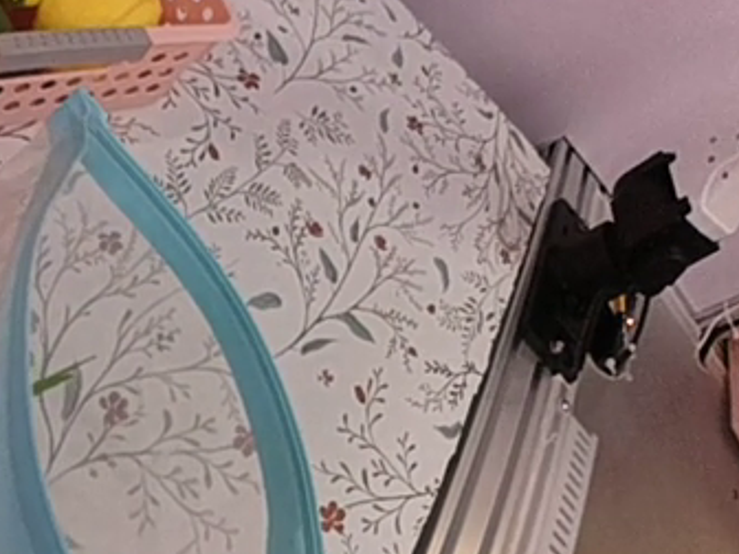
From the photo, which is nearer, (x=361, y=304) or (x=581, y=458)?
(x=361, y=304)

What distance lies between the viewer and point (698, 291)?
84.2 centimetres

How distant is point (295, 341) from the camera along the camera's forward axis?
16.43 inches

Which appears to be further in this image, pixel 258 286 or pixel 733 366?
pixel 733 366

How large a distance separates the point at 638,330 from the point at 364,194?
0.33 metres

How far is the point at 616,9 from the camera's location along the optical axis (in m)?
0.70

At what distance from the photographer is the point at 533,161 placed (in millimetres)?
723

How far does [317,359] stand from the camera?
1.389ft

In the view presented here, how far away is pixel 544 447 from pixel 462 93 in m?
0.34

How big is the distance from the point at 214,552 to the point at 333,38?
41.1 cm

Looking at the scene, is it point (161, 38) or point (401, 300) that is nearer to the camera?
point (161, 38)

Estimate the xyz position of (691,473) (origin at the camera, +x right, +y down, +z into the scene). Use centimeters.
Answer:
(32.8, 18.8, 69.2)

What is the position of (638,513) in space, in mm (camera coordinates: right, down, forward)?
(234, 195, 593)

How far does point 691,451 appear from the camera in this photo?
0.71 m

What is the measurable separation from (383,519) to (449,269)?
0.21m

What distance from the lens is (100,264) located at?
1.157 feet

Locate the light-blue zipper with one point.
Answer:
(251,366)

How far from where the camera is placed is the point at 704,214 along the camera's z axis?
20.49 inches
